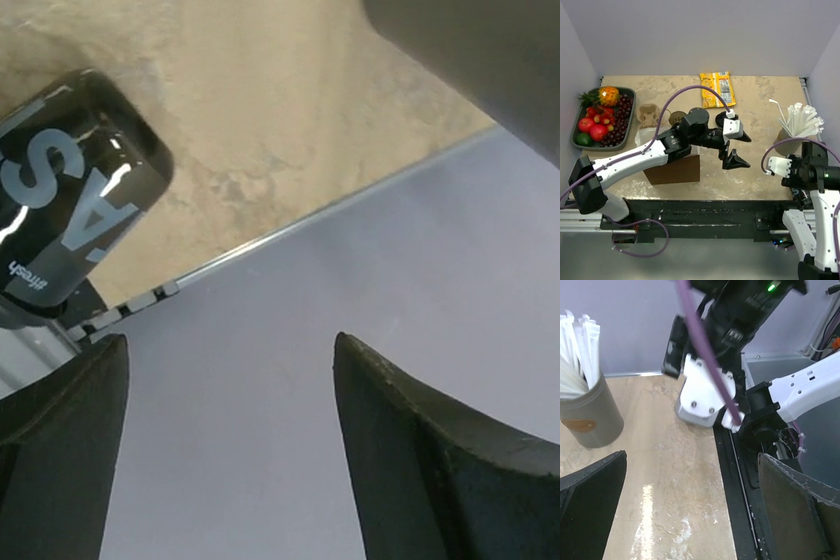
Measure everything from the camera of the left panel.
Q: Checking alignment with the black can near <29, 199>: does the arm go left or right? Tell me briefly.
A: Left, I think.
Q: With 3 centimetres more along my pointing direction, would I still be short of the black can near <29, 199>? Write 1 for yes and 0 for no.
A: 1
